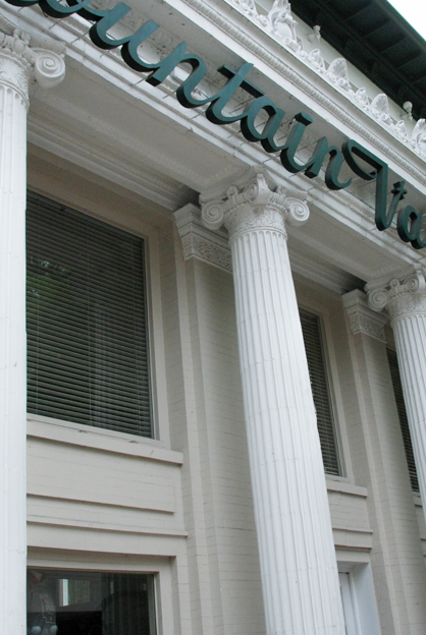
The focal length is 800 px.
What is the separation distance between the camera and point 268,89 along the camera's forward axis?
371 inches

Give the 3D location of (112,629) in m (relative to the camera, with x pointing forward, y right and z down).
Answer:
(8.43, -1.04, 3.24)

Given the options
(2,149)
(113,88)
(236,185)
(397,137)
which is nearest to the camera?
(2,149)

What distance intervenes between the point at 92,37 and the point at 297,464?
4.78 m

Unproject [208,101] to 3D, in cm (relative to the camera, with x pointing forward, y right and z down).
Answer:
(828, -5, -226)

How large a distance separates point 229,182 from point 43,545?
4.71 metres

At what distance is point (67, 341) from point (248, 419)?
2.24 metres

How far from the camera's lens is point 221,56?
8.94 metres

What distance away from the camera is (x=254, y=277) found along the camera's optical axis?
31.0 feet

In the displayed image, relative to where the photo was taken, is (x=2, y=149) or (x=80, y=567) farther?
(x=80, y=567)

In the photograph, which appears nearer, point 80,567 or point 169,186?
point 80,567

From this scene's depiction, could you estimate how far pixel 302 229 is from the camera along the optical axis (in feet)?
35.9

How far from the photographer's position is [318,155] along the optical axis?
9.59m

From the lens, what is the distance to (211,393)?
33.1 ft

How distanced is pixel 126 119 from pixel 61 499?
4054mm

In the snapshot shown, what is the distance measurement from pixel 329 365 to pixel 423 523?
3104mm

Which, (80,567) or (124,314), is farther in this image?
(124,314)

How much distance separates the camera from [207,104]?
859 cm

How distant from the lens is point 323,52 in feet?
48.1

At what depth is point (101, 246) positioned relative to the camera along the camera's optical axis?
10181 mm

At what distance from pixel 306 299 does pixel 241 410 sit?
3335 mm

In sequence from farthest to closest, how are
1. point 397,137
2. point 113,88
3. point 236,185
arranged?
point 397,137
point 236,185
point 113,88

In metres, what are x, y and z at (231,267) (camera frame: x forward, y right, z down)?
(11.08, 0.26, -0.70)
